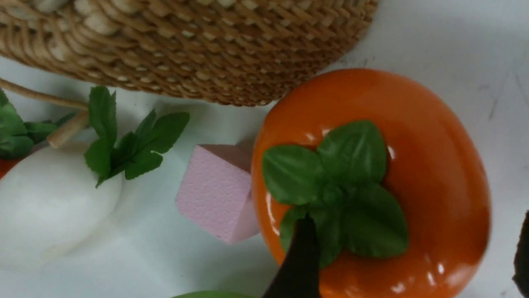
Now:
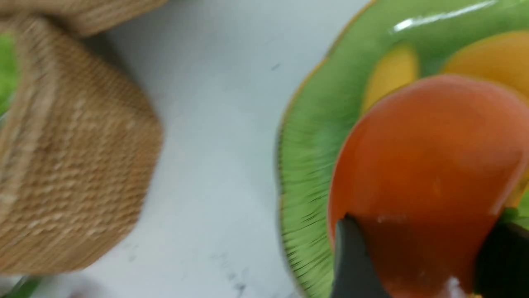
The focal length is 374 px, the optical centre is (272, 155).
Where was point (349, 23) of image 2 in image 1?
out of view
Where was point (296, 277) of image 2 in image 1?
out of view
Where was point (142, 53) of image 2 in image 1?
out of view
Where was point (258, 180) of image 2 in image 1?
out of view
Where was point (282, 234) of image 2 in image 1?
out of view
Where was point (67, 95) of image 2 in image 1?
out of view
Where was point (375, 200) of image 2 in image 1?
moved
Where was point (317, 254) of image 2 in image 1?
out of view
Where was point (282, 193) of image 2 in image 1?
out of view
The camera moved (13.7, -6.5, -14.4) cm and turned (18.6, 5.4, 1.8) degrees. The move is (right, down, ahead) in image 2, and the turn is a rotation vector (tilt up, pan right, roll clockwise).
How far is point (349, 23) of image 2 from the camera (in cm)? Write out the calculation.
In image 1: out of view, so can't triangulate
Depth by eye: about 26.0 cm
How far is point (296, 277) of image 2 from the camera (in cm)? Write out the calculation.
In image 1: out of view, so can't triangulate
Depth by eye: about 22.6 cm
